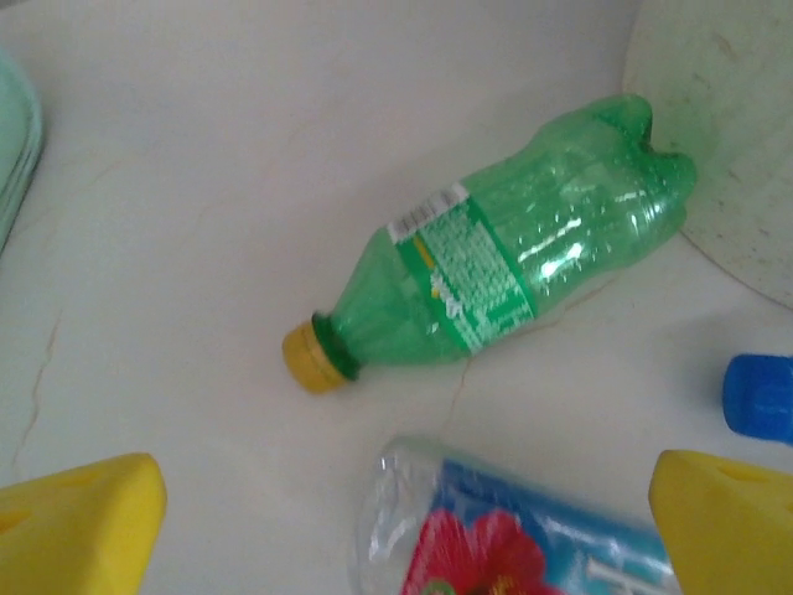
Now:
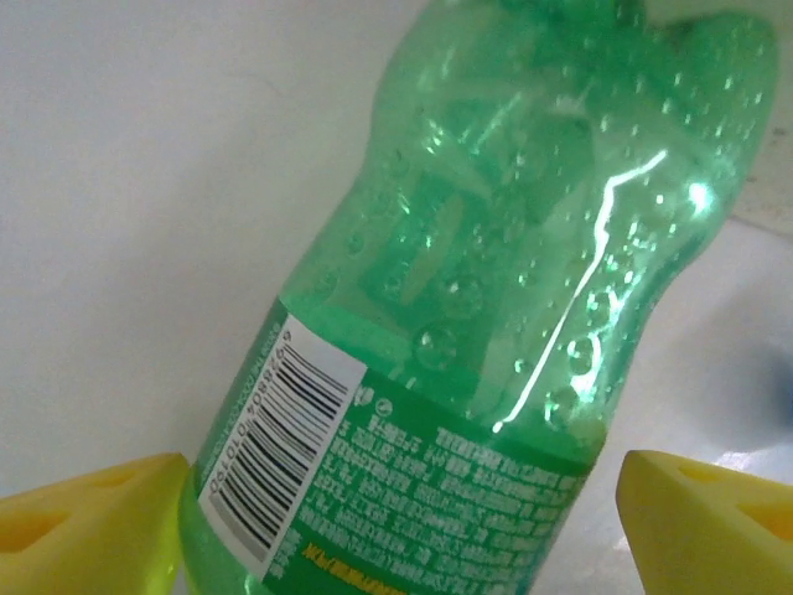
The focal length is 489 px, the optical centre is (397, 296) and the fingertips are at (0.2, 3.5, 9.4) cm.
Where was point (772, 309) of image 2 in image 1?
[730, 331]
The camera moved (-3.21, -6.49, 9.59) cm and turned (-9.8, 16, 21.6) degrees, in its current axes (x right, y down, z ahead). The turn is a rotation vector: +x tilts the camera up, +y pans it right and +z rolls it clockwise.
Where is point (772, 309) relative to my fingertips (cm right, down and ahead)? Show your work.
Match in image 1: (730, 331)
Lens distortion: small
With the camera's turn undone = (730, 331) rotated by (9.8, -16, -21.6) degrees = (542, 162)
Shift in x = 542 - 772 = -230 px
Pixels from centre = 542 - 397 = 145 px
Depth = (focal length · move right - pixels from centre · move ahead) / shift = (489 · (-3.21) - 145 · 9.59) / (-230) = (-1569.69 - 1390.55) / (-230) = -2960.24 / (-230) = 12.9 cm
Right of the camera = (x - centre x) · depth / focal length = (772 - 397) · 12.9 / 489 = 9.9 cm
Down from the camera = (y - centre y) · depth / focal length = (309 - 296) · 12.9 / 489 = 0.3 cm
From the fingertips = (right, down, depth) - fingertips = (9.9, 0.3, 12.9) - (0.2, 3.5, 9.4) = (9.7, -3.2, 3.5) cm
Would the fingertips close on that exact spot? no
